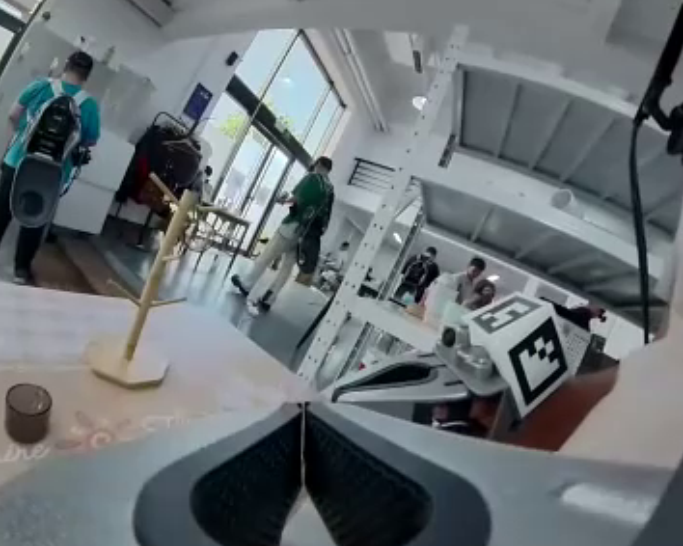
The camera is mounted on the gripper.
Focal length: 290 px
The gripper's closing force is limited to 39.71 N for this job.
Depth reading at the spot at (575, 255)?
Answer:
That's 0.83 m.
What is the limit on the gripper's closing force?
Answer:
The closing force is limited to 39.71 N.
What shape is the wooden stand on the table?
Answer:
It is an upright post with peg-like branches sticking out and a flat, angular base.
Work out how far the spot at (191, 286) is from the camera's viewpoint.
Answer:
The depth is 2.65 m.
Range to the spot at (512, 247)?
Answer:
Maybe 1.12 m.
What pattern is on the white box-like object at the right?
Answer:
It has black and white square marker patterns on its faces.
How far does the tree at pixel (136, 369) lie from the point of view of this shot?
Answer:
It's about 0.43 m away.
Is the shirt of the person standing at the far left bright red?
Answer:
No, it's teal.
